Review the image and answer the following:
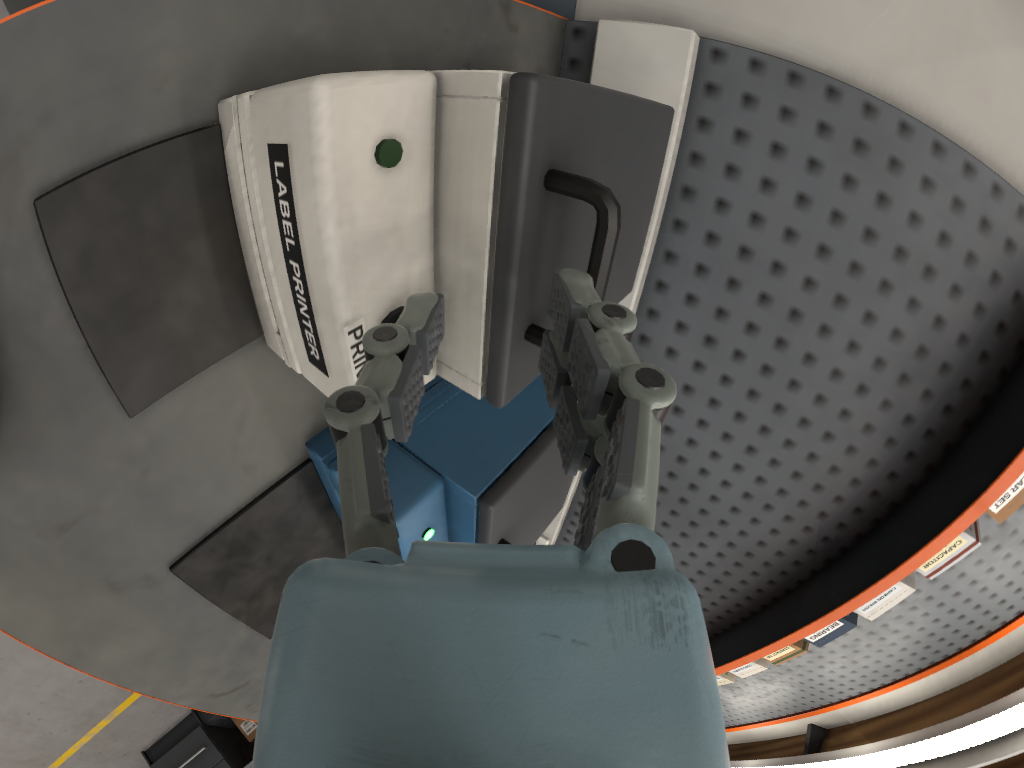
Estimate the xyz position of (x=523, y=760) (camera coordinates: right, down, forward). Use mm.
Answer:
(1, 45, 34)

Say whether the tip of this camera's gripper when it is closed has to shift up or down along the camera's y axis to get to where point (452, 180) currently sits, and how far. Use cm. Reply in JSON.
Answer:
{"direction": "up", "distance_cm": 6.9}

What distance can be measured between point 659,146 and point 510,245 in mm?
178

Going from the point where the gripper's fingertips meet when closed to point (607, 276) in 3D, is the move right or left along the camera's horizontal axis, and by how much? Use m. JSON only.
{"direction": "right", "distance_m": 0.047}

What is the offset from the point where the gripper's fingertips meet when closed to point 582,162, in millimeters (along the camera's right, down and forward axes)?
(40, -85, 27)

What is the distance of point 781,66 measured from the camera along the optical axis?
22.8 centimetres

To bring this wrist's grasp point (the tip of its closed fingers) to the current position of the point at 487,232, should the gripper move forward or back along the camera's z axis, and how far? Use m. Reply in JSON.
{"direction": "forward", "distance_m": 0.022}

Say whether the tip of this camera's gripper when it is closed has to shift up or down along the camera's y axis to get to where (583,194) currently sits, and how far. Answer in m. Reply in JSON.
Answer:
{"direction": "up", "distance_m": 0.055}

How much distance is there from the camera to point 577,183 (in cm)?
14.6

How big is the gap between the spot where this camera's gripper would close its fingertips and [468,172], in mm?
71

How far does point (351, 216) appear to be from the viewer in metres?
0.14

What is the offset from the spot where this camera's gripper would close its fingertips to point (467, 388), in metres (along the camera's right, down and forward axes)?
(-0.019, 0.022, 0.089)

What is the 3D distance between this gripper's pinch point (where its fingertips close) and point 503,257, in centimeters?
4.2

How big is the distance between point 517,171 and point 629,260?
0.18 metres

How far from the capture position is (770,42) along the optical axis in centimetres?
23.0

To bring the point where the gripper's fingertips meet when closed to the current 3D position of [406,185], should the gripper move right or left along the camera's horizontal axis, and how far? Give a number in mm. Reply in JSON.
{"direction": "left", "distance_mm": 38}

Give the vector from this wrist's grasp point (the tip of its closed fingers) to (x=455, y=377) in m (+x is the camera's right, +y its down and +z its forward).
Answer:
(-0.027, 0.016, 0.090)

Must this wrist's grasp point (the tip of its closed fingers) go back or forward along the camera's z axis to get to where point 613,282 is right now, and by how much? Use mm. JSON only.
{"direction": "forward", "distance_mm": 147}

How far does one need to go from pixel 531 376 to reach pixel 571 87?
158 mm

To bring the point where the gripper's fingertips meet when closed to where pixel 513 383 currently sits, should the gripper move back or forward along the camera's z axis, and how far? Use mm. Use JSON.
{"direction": "forward", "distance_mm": 78}
